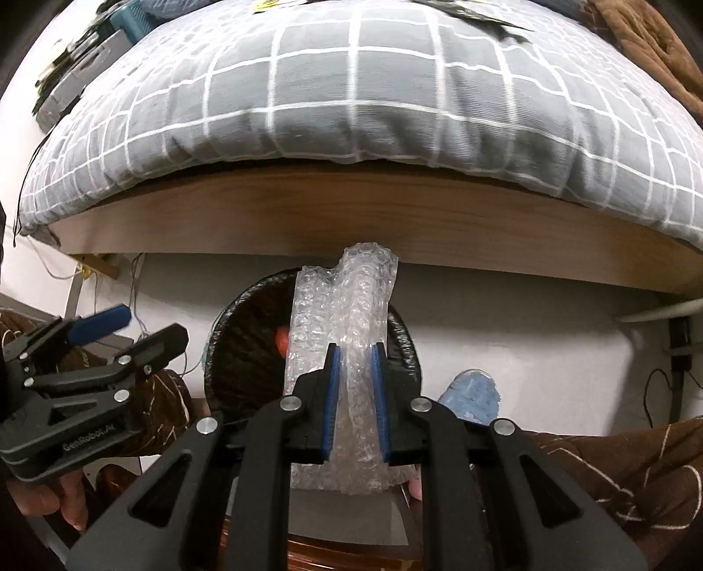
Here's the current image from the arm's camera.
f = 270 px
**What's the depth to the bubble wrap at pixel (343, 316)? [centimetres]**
approx. 14.7 centimetres

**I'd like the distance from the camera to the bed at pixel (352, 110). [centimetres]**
approx. 12.4 centimetres

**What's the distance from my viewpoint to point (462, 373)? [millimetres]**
approx. 510 millimetres

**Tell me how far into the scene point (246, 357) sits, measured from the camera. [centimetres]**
approx. 39.4 centimetres

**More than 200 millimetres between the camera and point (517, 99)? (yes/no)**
no

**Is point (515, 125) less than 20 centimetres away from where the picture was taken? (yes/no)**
yes

